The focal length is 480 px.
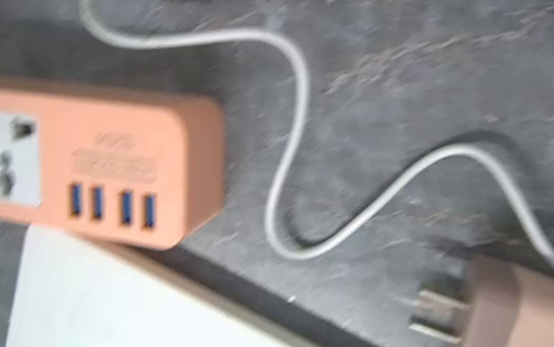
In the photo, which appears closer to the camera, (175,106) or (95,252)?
(175,106)

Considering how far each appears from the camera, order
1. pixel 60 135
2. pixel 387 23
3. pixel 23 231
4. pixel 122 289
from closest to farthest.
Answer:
pixel 387 23 → pixel 60 135 → pixel 122 289 → pixel 23 231

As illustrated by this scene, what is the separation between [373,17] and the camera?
167mm

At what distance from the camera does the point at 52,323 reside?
235 millimetres

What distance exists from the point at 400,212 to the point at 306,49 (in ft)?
0.225

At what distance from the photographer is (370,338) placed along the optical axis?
0.199 meters

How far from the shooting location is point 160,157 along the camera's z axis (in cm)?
17.4

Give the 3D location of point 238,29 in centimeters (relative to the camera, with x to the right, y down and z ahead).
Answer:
(-1.5, -5.3, 18.6)

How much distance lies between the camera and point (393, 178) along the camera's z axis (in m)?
0.180

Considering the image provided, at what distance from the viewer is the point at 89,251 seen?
0.218 m

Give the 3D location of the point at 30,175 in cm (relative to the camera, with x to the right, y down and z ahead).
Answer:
(-9.4, 0.0, 19.6)

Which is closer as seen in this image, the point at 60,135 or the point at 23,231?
the point at 60,135

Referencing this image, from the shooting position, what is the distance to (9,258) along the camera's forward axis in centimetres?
25.3

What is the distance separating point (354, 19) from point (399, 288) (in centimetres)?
9.9

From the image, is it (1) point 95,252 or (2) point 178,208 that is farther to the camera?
(1) point 95,252

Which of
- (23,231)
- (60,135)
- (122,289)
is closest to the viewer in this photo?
(60,135)

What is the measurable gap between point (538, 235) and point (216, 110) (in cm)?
12.8

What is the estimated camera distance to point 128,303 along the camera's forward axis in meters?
0.218

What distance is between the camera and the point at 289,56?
18.2cm

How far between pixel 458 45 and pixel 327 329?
0.119 meters

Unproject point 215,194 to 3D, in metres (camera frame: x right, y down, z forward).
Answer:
(-0.024, 0.007, 0.197)

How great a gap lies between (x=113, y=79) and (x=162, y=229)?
0.225 feet

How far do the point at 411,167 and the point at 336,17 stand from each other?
5.9 centimetres
